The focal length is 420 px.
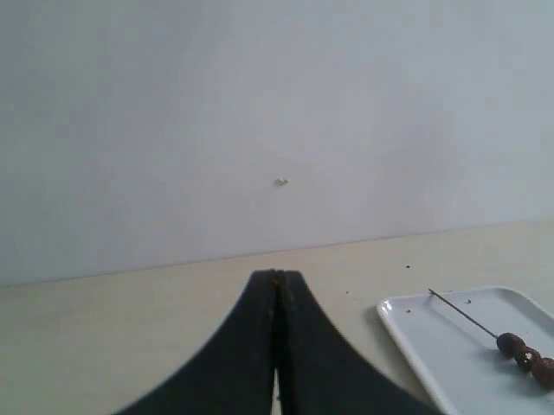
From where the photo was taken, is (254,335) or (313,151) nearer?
(254,335)

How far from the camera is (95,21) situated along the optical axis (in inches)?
22.01

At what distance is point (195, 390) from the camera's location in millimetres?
64

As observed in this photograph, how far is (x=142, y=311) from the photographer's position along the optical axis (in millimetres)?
574

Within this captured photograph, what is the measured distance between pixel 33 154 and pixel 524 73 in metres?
0.763

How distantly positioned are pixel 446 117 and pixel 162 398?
0.722 metres

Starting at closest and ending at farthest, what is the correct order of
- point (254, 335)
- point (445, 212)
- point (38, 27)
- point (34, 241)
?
1. point (254, 335)
2. point (38, 27)
3. point (34, 241)
4. point (445, 212)

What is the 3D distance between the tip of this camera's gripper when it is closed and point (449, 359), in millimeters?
405

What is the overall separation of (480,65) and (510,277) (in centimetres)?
32.9

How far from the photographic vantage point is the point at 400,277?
628mm

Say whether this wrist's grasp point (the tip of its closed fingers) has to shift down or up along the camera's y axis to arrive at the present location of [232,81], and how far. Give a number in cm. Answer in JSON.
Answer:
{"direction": "up", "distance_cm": 18.7}

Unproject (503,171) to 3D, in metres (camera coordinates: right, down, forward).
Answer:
(0.403, -0.030, 0.760)

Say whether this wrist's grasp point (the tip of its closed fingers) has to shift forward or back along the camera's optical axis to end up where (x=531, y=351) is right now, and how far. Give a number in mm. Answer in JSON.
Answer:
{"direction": "forward", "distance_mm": 306}

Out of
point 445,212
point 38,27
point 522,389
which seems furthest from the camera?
point 445,212

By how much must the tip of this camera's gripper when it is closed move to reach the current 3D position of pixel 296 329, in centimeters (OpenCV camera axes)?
(0.3, -0.4, -3.5)

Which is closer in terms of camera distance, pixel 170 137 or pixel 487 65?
pixel 170 137

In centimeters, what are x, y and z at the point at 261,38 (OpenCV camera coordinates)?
(-1.9, -21.2, 60.5)

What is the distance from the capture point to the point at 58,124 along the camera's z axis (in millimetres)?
595

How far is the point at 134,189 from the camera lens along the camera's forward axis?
645mm

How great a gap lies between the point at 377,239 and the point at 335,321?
10.46 inches

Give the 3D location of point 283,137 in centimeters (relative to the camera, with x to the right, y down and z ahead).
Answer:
(1.3, -7.9, 66.4)

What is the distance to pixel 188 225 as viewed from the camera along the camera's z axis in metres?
0.682

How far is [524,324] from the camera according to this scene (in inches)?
19.77

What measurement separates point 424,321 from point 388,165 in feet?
0.918

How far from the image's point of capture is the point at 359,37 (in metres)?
0.631

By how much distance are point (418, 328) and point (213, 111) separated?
40.0 cm

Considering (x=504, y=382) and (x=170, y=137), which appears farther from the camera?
(x=170, y=137)
